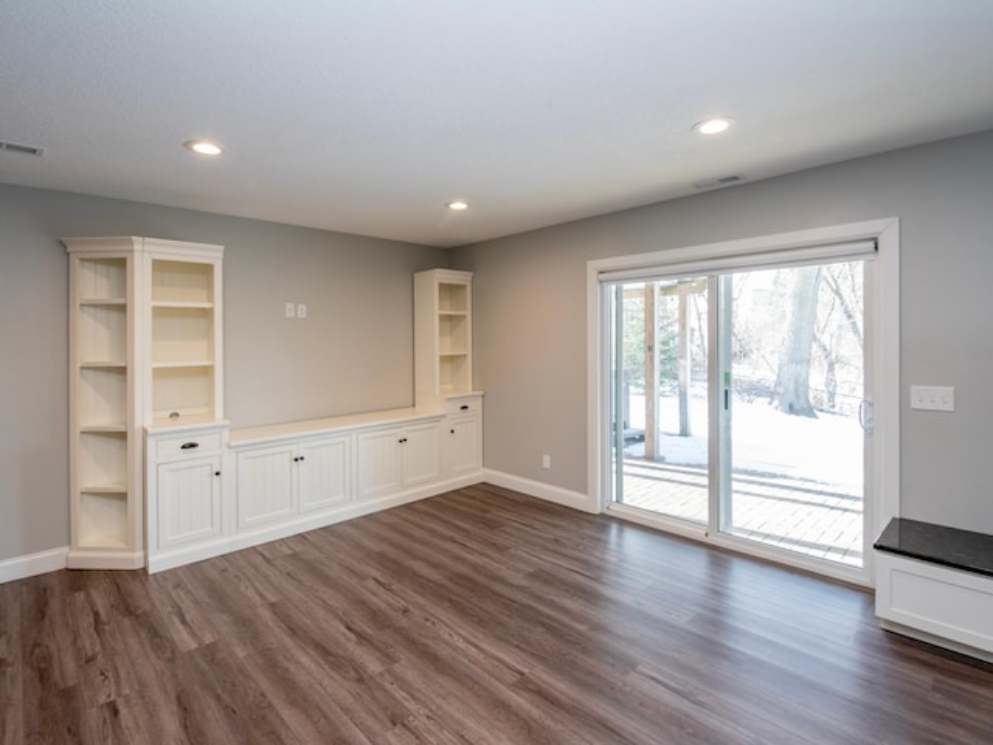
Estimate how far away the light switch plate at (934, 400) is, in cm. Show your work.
Endpoints: (909, 397), (954, 399)
Physical size: about 24.3 cm
Size in the image = sqrt((954 - 909)^2 + (399 - 397)^2) = 45 px
Focal length: about 510 px
Distance = focal length * physical size / size in the image = 510 * 24.3 / 45 = 275.4 cm
